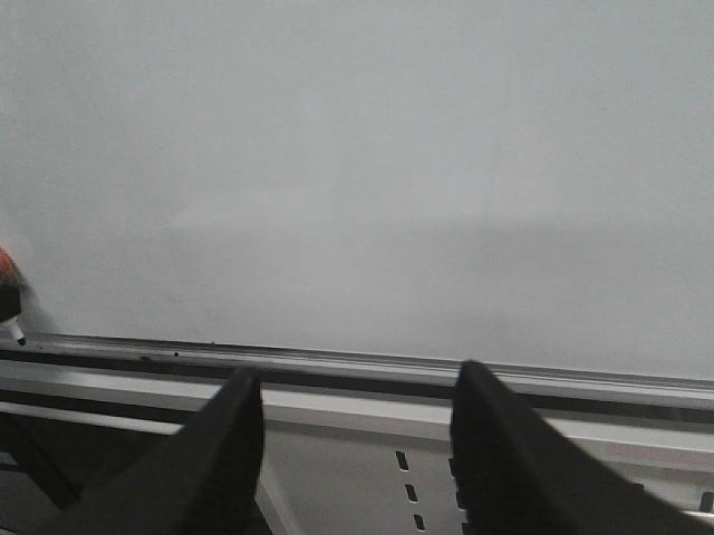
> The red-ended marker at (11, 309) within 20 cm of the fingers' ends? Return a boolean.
False
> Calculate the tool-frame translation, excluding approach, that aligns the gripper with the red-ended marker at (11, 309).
25.1 cm to the left and 10.6 cm down
